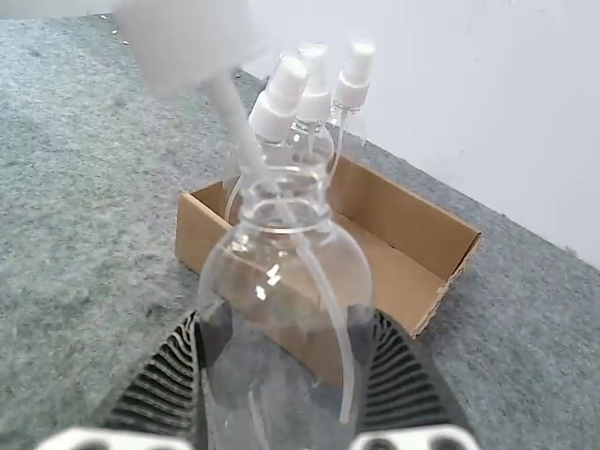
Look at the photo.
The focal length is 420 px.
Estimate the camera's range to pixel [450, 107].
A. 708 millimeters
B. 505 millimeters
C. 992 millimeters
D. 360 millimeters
B.
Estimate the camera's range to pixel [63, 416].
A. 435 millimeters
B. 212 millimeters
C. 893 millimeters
B.
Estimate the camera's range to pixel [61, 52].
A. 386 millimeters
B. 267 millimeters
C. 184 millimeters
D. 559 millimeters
D.
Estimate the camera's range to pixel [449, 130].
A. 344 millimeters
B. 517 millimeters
B.
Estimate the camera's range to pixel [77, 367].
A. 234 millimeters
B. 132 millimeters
A.
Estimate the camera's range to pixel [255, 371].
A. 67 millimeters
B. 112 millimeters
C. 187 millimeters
B.
